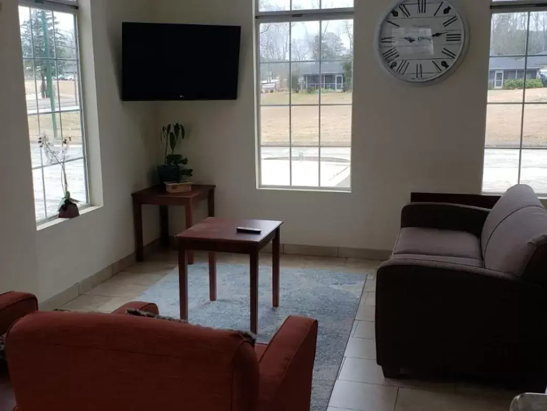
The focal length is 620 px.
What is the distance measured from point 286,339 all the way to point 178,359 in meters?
0.66

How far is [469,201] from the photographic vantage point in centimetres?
454

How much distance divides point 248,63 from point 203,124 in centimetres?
66

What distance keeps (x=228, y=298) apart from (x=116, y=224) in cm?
118

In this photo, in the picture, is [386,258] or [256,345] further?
[386,258]

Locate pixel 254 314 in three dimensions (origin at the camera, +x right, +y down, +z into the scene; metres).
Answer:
(-0.11, 0.62, 3.56)

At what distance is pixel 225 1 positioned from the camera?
5.07 metres

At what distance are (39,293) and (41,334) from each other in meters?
2.53

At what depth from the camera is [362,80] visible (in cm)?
489

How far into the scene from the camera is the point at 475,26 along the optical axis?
4617 millimetres

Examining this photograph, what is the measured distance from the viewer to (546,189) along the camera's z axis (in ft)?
15.9

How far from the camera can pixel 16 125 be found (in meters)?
3.54

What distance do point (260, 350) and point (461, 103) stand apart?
3285 millimetres

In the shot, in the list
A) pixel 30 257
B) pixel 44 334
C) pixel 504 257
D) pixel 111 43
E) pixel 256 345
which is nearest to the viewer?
pixel 44 334

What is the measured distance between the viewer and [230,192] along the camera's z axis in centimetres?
540

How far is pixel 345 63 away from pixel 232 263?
1.85m

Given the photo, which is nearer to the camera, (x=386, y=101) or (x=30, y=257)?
(x=30, y=257)

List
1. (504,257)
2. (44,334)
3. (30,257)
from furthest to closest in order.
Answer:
(30,257)
(504,257)
(44,334)

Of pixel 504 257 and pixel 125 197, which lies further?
pixel 125 197

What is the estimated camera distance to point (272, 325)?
12.4 feet

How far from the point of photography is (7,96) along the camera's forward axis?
3.45 metres

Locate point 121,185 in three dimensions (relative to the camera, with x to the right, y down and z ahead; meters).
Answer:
(-1.19, -0.15, 4.85)

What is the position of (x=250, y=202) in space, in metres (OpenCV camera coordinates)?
(-0.20, -0.03, 5.37)
